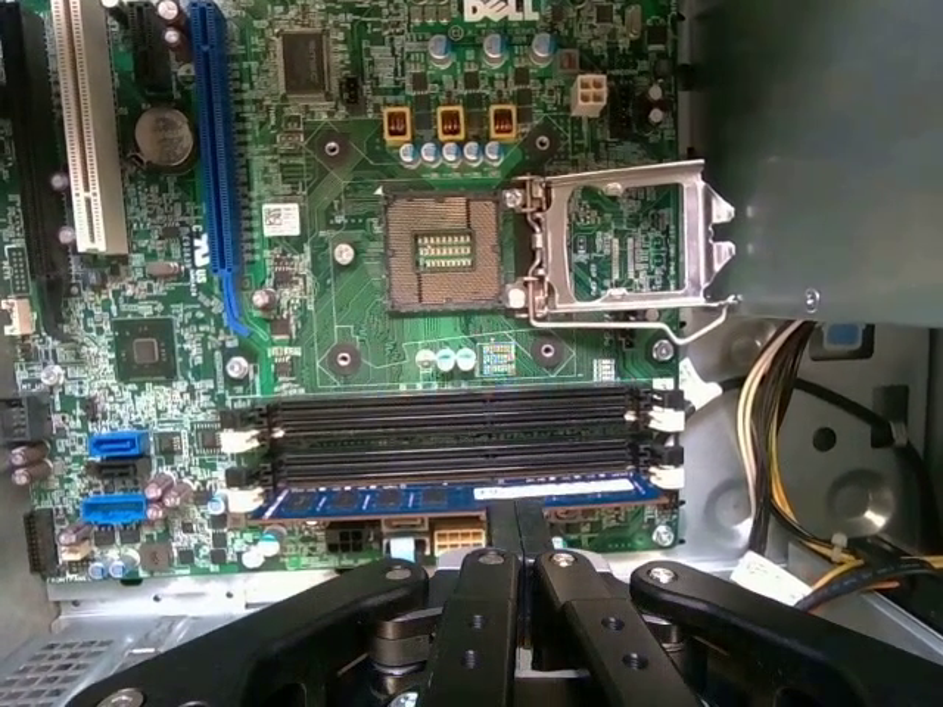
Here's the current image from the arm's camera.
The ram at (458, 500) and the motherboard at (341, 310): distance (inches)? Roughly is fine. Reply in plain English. Best guess: 3 inches.
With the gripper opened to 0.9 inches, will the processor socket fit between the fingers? no
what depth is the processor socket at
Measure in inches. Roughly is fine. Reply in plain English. Maybe 8 inches.
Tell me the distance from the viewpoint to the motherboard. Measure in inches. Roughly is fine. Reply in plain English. Its depth is about 8 inches.
